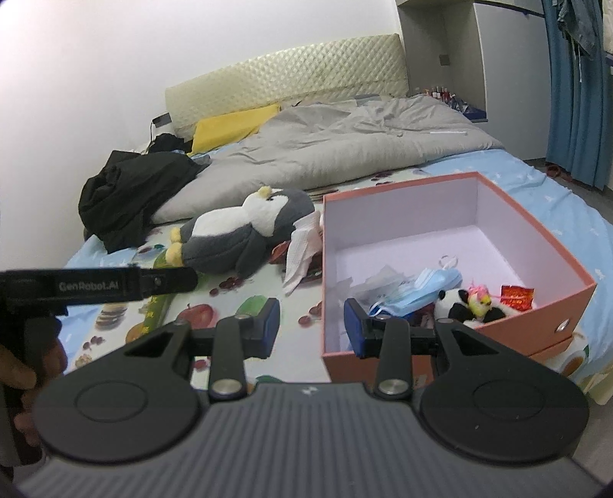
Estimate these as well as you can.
Question: Tell me which of the point at (449, 40) and the point at (211, 289) is more distant from the lens.
1: the point at (449, 40)
2: the point at (211, 289)
Answer: 1

Question: Depth to the point at (456, 66), please.
1: 1.7 m
2: 2.5 m
Answer: 1

Question: Tell me how far into the scene the point at (178, 230) sits, measured from the camera.
1: 2.0 m
2: 1.1 m
3: 0.6 m
Answer: 3

Question: What's the as-the-crow-flies distance from the point at (175, 129) to the point at (178, 230)?
1: 1.0 m
2: 0.6 m
3: 1.8 m
Answer: 3

Question: How far does the point at (325, 125) lie from the point of view of this shot?
1: 1.7 m
2: 1.2 m
3: 0.8 m
4: 0.6 m
Answer: 2

Question: Checking: how far is the point at (342, 143) from my camera right now?
1: 0.8 m
2: 1.2 m
Answer: 1

Question: depth of the point at (175, 129)
1: 0.5 m
2: 2.0 m
3: 1.2 m
4: 0.8 m
Answer: 2

